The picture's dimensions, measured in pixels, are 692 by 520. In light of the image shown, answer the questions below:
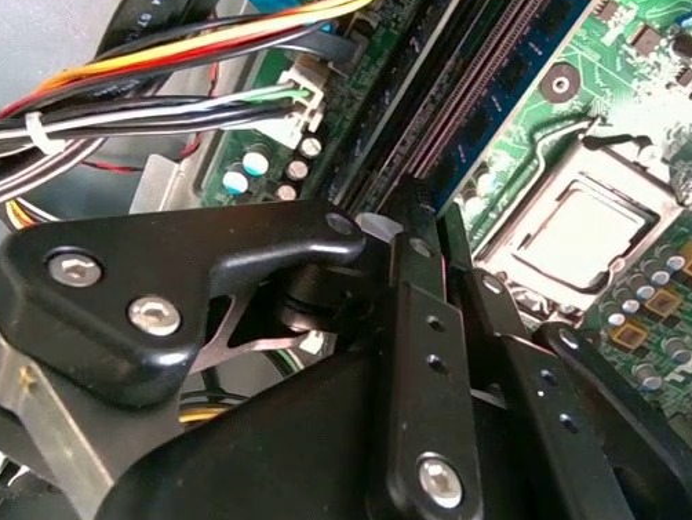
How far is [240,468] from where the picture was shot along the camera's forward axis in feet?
0.216

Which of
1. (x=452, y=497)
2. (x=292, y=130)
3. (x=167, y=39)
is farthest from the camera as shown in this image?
(x=292, y=130)

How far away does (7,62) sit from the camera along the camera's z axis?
0.183 metres

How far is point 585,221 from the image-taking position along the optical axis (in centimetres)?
17.7

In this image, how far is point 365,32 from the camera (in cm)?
14.5

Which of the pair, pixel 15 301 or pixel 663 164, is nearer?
pixel 15 301

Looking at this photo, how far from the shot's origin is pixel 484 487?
0.251 ft

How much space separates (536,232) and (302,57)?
3.74 inches

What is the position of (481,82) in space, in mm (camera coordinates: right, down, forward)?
(39, -51, 154)

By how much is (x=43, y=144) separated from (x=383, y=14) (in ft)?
0.299

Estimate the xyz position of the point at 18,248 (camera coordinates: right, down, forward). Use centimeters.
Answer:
(-4.4, -0.2, 7.5)

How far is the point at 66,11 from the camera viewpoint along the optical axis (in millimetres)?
174

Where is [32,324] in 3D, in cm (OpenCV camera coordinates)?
(-4.0, 0.8, 7.2)

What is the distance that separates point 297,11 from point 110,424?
8.7cm

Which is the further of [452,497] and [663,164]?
[663,164]

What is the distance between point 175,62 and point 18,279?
60 mm

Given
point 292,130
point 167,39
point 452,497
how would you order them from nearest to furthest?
1. point 452,497
2. point 167,39
3. point 292,130

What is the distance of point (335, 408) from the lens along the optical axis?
0.080 m

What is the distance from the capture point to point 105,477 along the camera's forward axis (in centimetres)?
6.5

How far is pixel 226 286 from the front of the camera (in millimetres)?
94

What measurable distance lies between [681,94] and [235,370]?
7.92 inches

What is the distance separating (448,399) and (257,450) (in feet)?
0.096

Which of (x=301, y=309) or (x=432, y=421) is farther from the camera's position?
(x=301, y=309)
